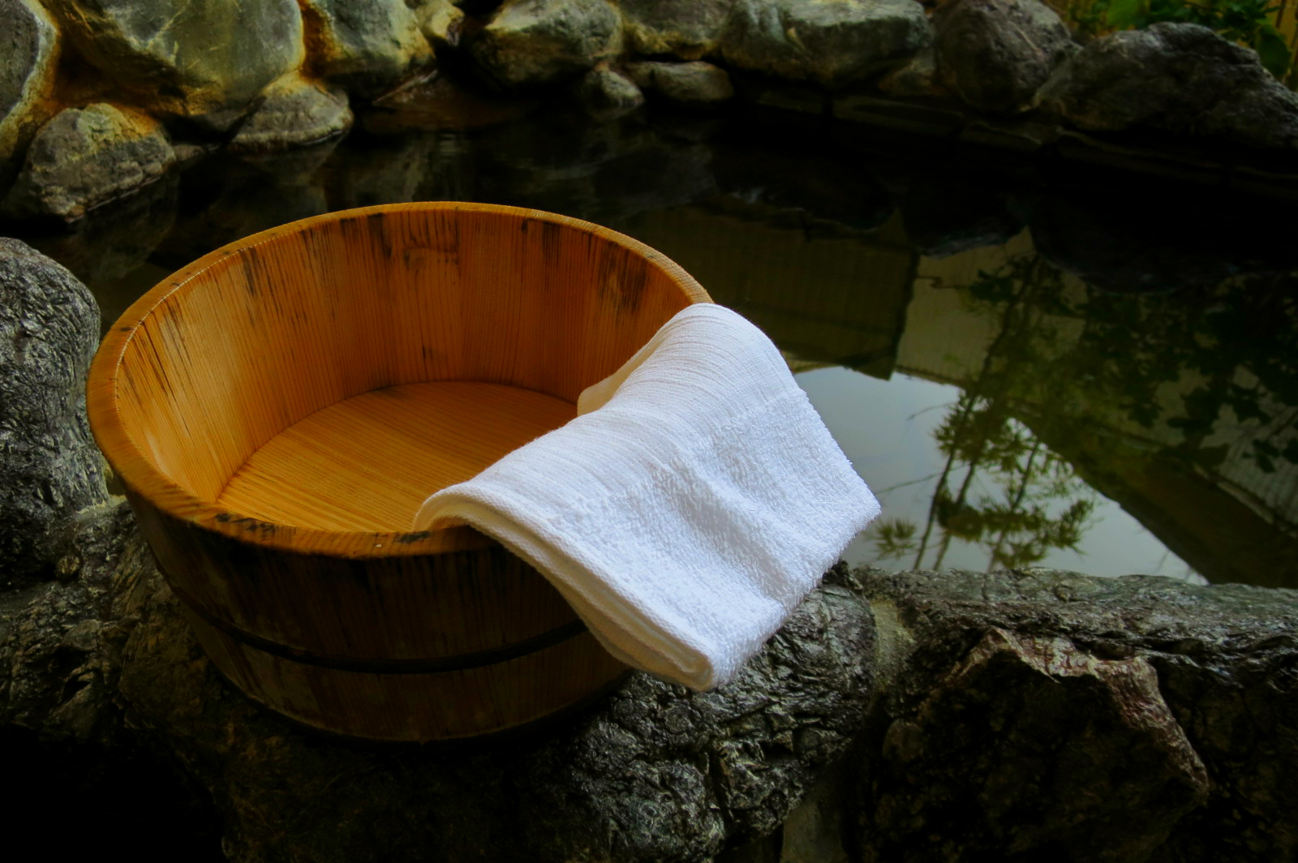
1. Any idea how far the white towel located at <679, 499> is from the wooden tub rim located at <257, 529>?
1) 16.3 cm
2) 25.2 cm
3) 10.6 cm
1)
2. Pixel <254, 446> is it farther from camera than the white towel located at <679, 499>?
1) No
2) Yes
2)
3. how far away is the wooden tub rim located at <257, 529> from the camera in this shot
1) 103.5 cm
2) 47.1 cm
2)
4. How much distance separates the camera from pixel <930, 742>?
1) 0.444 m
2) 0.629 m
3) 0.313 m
2)
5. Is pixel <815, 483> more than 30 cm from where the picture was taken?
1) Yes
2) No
1)
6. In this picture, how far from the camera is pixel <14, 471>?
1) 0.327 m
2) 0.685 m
2)
